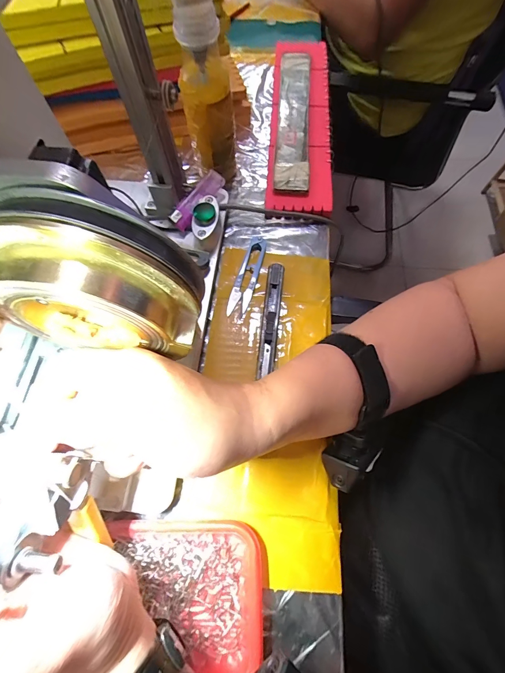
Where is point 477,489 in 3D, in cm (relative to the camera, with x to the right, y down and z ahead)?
(19.0, 13.0, 27.2)

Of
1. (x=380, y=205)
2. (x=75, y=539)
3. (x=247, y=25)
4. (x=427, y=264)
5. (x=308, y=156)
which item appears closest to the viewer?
(x=75, y=539)

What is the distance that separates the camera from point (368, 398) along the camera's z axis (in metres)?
0.235

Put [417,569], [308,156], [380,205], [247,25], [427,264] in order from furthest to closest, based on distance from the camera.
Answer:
[427,264] > [380,205] > [247,25] > [308,156] > [417,569]

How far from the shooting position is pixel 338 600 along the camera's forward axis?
24.9 cm

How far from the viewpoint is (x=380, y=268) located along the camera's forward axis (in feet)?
4.204

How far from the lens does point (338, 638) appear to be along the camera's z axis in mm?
240

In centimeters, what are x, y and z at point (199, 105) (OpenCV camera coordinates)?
(-5.6, -24.1, 33.5)

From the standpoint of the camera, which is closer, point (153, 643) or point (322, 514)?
point (153, 643)

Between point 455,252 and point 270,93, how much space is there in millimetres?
1148

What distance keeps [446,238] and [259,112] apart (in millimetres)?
1155

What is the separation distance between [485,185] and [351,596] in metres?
1.712

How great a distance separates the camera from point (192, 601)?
0.806 feet

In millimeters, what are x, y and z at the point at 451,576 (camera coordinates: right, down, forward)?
(168, 203, 271)

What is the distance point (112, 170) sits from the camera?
440mm

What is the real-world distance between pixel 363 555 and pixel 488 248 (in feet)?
4.816

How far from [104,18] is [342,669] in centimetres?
48.6

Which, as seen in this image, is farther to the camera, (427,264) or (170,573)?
(427,264)

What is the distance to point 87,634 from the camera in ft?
0.465

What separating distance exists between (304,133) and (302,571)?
488mm

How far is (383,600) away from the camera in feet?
0.991

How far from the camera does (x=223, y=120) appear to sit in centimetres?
35.8

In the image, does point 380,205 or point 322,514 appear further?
point 380,205
